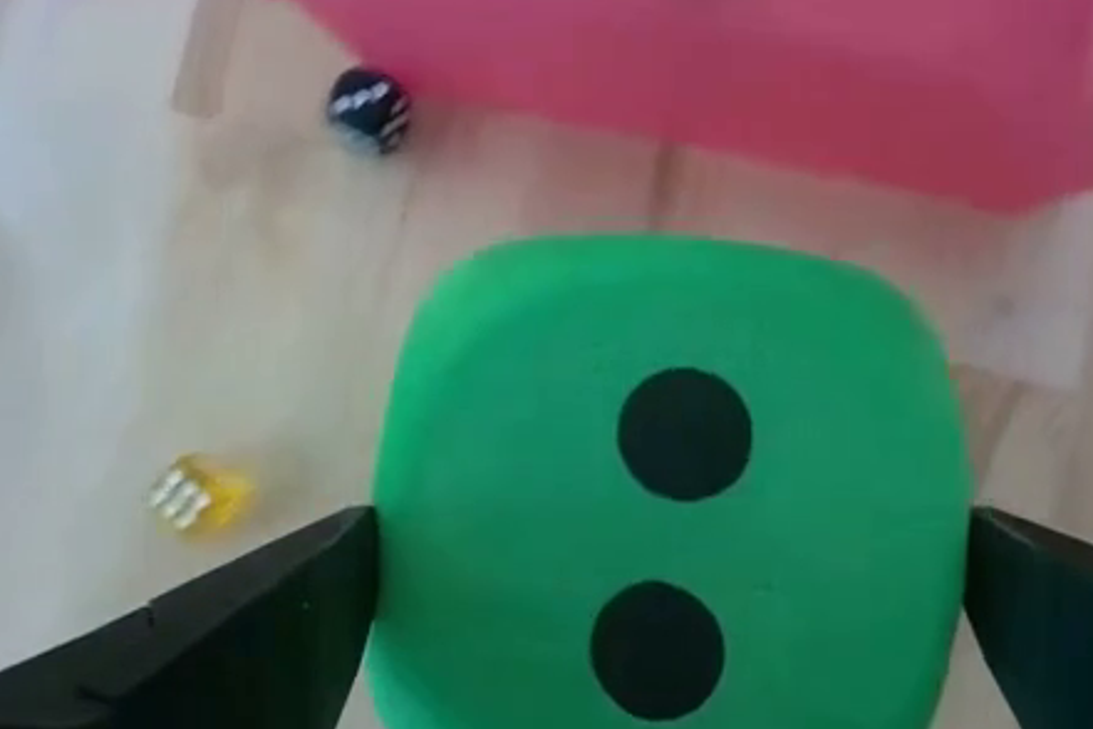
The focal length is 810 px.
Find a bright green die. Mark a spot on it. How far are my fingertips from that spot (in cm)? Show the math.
Where the fingertips would meet: at (673, 536), depth ≈ 11.0 cm
Bright green die: at (672, 497), depth ≈ 10.1 cm
Forward = object depth - fingertip depth = 10.1 - 11.0 = -0.9 cm
Right of the fingertips ≈ -0.1 cm
Down from the fingertips ≈ -0.6 cm
Straight-line distance = √(forward² + right² + down²) = √((-0.9)² + (-0.1)² + (-0.6)²) = 1.1 cm
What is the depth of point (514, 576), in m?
0.10
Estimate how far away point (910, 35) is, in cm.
18.3
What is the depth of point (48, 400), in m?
0.18
